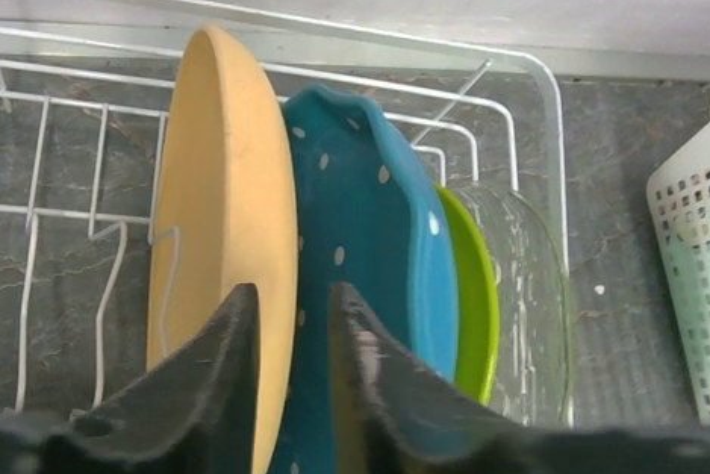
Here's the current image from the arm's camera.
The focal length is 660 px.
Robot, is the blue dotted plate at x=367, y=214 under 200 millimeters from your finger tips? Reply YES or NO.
YES
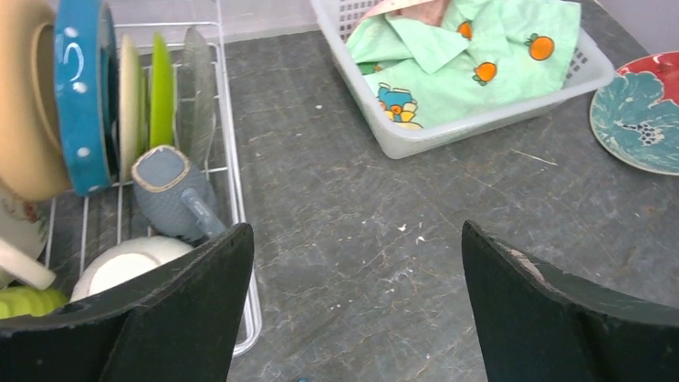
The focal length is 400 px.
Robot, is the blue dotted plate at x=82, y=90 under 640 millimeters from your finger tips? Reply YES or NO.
YES
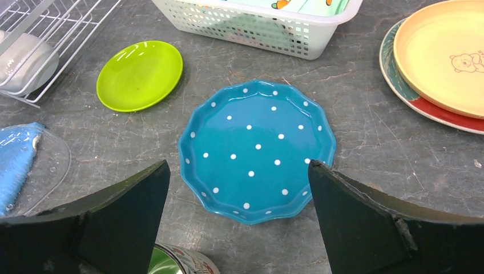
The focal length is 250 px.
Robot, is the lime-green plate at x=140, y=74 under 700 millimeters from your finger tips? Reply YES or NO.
YES
